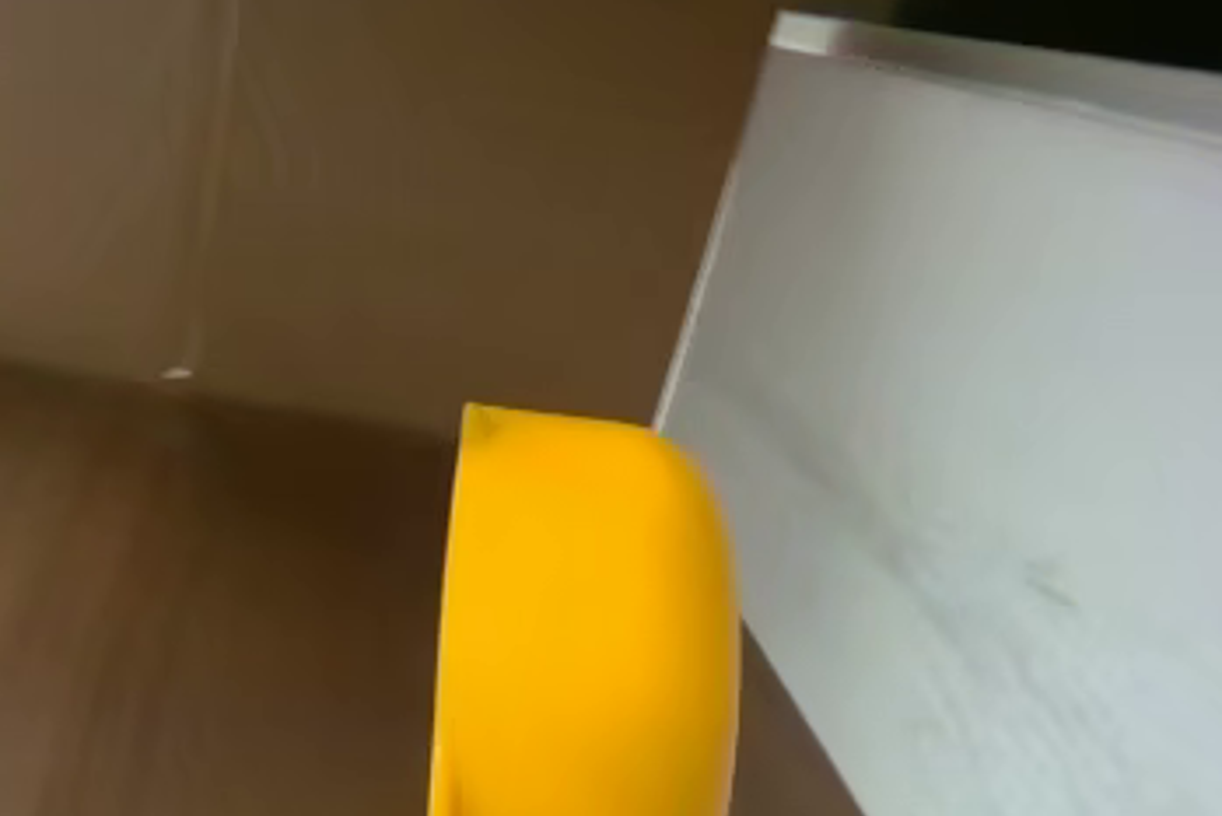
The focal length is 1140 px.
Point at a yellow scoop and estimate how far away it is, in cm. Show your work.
Position in the image: (582, 733)
Endpoints: (440, 681), (734, 701)
Apparent size = √((734 - 440)² + (701 - 681)²) = 295 px
Real size ≈ 2.9 cm
Depth = focal length × real size / apparent size = 1140 × 2.9 / 295 = 11.2 cm
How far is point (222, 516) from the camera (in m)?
0.774
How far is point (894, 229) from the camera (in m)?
0.693
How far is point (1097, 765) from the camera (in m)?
0.476
